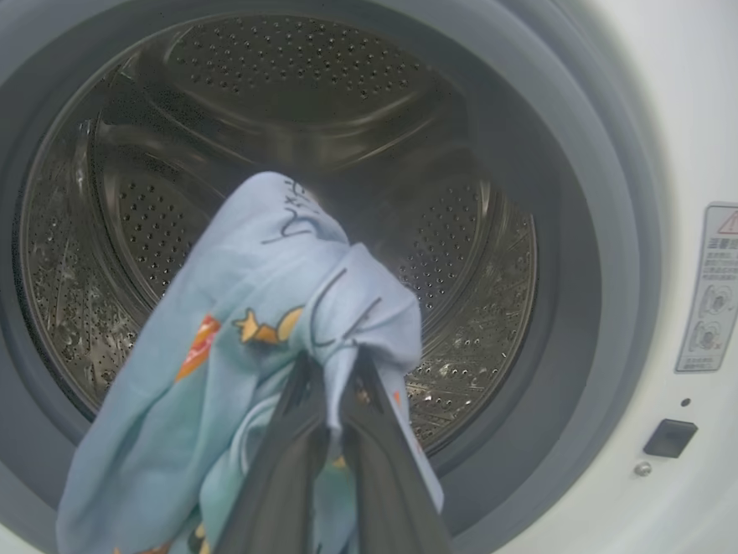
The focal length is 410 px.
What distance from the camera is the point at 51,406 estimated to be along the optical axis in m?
0.213

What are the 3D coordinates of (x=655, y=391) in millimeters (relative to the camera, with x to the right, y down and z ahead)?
(118, 48, 172)

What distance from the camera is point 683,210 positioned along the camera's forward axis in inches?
5.81

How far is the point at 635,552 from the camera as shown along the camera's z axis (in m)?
0.210

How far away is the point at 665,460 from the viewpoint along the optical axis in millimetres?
188

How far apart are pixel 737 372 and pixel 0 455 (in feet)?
1.065

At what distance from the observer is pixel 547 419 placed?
20.9 centimetres

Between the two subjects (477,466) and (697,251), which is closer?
(697,251)

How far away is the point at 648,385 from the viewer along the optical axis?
170 millimetres

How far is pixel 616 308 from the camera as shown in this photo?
0.167 m

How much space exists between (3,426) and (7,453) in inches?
0.50

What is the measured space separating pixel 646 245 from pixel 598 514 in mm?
134

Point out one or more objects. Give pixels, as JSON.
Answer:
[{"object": "perforated steel drum", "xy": [279, 93]}]

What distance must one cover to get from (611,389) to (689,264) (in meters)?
0.059

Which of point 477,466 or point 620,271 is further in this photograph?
point 477,466

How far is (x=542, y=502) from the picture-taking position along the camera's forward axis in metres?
0.199

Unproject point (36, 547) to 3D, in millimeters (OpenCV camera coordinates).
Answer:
(-149, 122, 166)

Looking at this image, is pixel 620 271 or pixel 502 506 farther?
pixel 502 506
